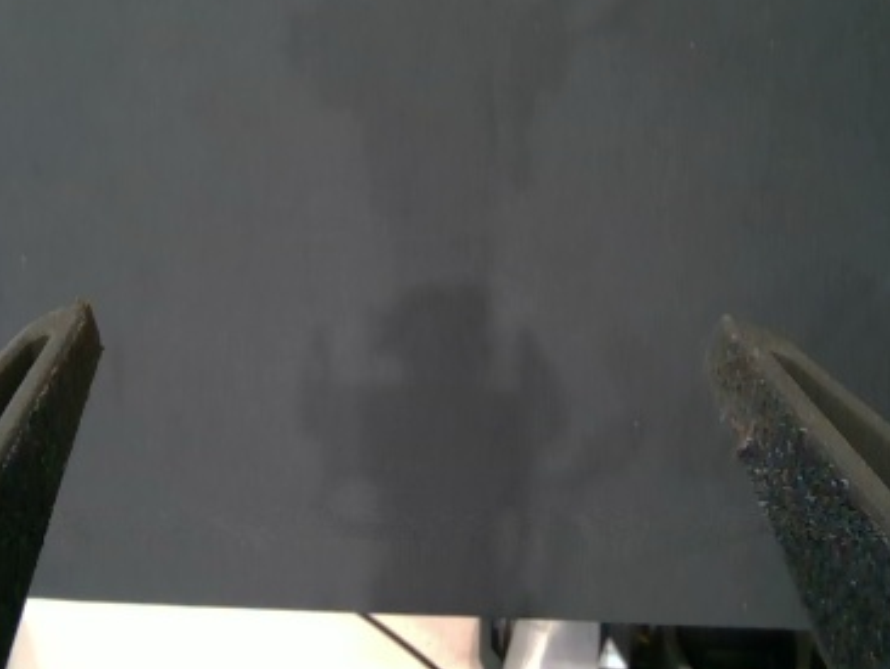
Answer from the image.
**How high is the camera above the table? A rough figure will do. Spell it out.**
forty-three centimetres

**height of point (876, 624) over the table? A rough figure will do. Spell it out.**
thirty-four centimetres

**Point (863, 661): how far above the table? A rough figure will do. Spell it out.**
thirty-four centimetres

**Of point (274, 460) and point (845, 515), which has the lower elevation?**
point (274, 460)

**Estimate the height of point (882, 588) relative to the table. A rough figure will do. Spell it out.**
thirty-four centimetres

